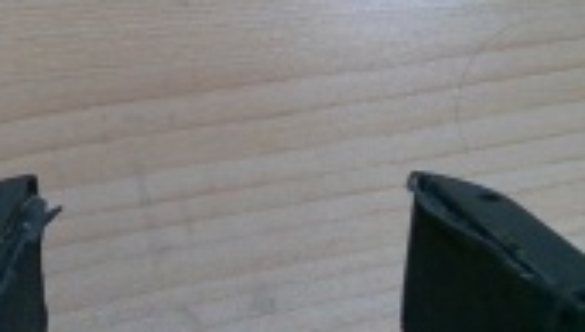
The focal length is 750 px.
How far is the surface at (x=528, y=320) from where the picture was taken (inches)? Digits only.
3.2

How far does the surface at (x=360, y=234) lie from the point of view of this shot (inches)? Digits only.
6.9

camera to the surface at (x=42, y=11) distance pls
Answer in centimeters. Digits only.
19.6

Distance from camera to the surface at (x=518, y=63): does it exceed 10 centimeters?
Yes

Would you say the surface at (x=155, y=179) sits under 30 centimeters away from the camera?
Yes

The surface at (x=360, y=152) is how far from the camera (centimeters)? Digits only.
18.9

